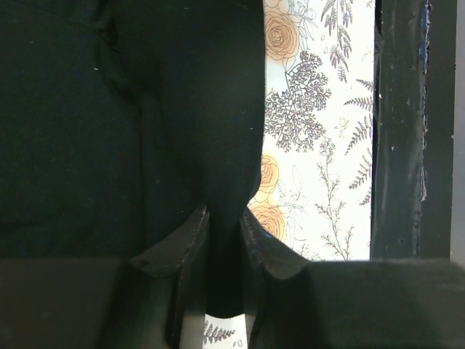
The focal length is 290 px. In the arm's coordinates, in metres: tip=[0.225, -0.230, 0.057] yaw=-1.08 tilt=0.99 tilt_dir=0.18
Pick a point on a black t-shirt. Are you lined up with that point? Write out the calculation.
Black t-shirt: pixel (87, 131)
Where the gripper would land if lowered straight down: (224, 211)
Gap right in the picture ≈ -0.067 m
Gap up in the picture ≈ 0.044 m
Picture right, in the arm's axes = (cos(yaw), sin(yaw)) = (cos(-1.08), sin(-1.08)) = (0.471, -0.882)
Picture up, in the arm's axes = (-sin(yaw), cos(yaw)) = (0.882, 0.471)
Move = gap right × picture right + gap up × picture up = -0.067 × (0.471, -0.882) + 0.044 × (0.882, 0.471) = (0.007, 0.080) m
Target = tip + move = (0.225, -0.230) + (0.007, 0.080) = (0.232, -0.150) m
Distance to move = √(0.007² + 0.080²) = 0.080 m
Lined up (within 0.02 m)? 0.080 ≥ 0.02, so no
